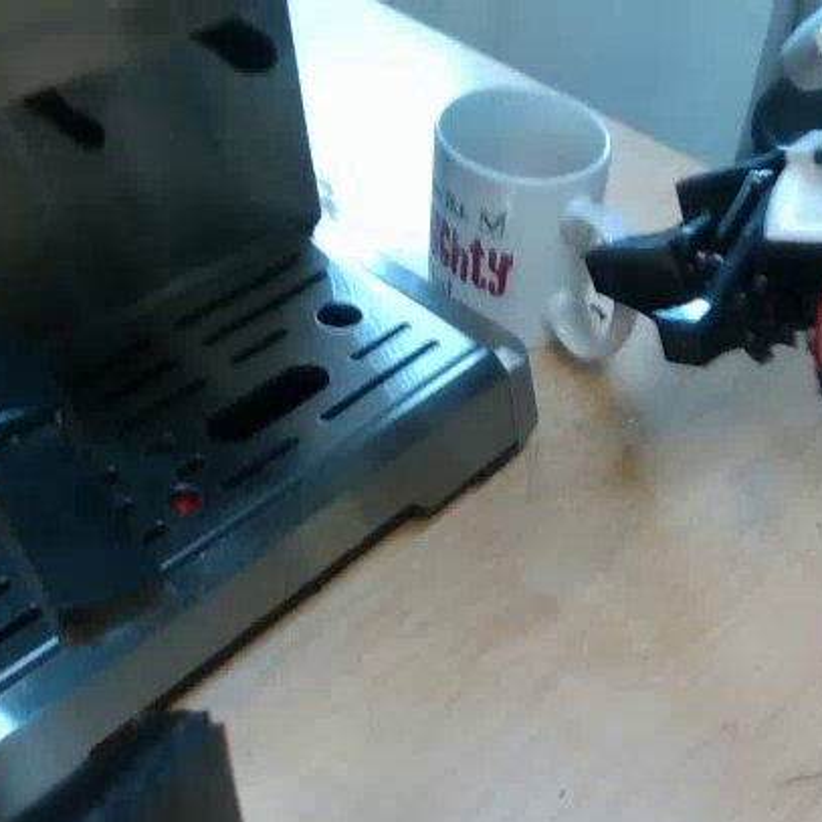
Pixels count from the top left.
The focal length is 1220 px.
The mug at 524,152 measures 9.0 cm across.
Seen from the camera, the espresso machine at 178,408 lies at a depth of 45.5 cm.
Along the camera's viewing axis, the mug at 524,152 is 59.6 cm out.
